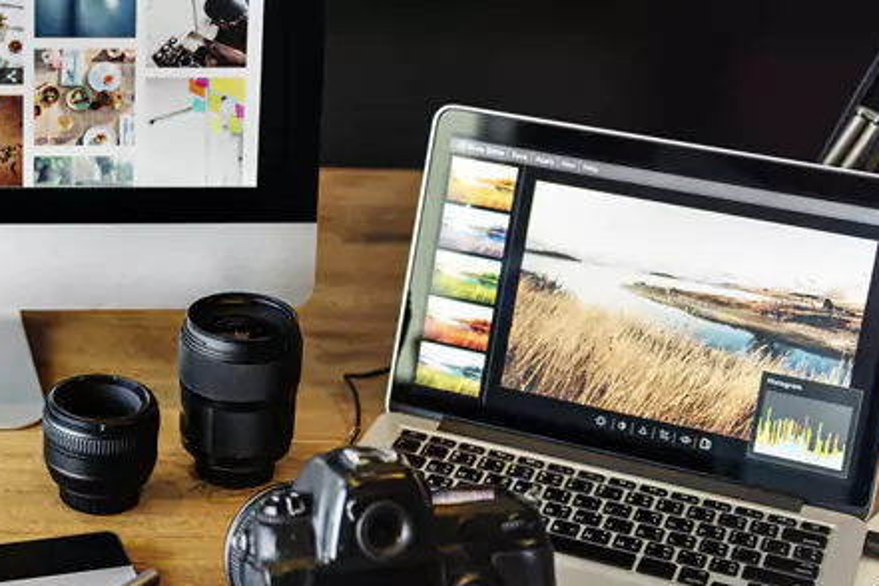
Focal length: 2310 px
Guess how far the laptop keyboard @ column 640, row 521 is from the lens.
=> 1.32 m
